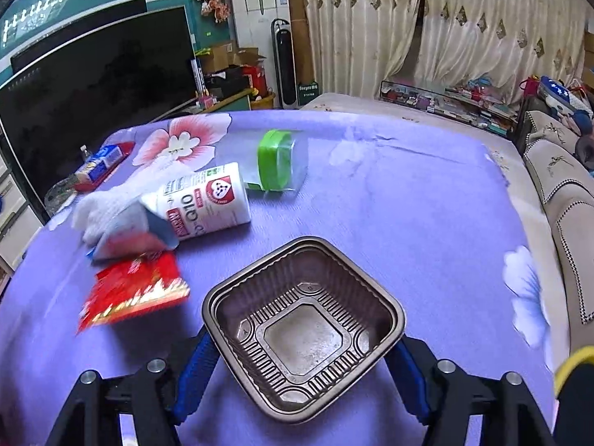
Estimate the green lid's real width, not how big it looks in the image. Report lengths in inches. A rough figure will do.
1 inch
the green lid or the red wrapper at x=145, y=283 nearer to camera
the red wrapper
